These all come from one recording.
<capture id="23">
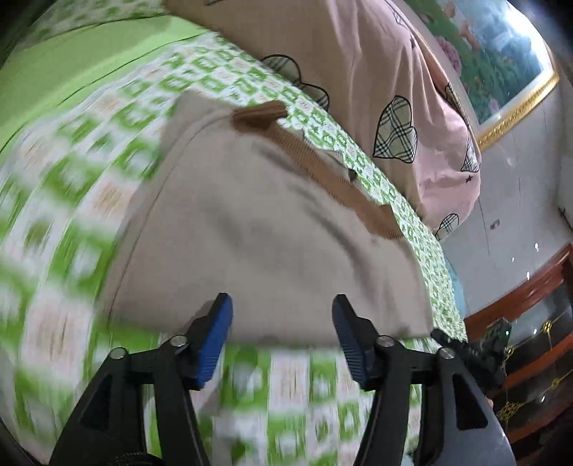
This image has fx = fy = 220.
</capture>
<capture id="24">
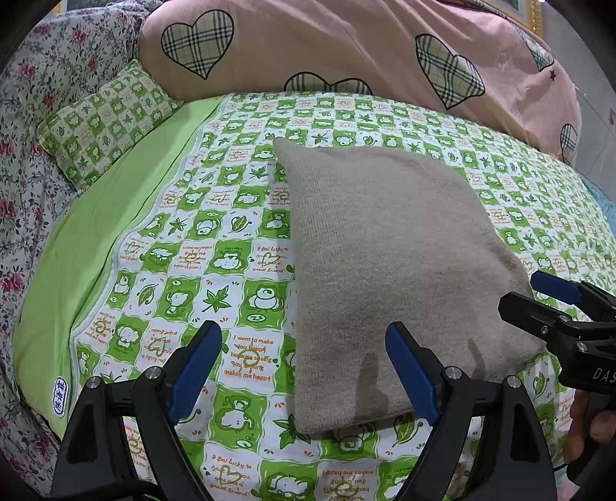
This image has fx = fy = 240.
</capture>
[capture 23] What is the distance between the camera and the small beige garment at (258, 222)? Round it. about 7 in
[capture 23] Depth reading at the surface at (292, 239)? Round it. about 8 in
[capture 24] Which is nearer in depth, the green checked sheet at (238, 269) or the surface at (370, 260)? the surface at (370, 260)
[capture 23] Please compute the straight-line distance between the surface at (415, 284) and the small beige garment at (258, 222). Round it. about 13 in
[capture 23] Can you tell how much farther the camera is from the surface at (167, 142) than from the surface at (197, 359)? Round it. about 4 in
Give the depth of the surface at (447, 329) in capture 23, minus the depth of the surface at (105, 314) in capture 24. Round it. 11 in
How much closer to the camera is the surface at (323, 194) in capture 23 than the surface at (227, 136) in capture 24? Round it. 4 in
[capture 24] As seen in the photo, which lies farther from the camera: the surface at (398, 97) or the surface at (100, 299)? the surface at (398, 97)
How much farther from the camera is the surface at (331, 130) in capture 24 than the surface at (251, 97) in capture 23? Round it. 2 in
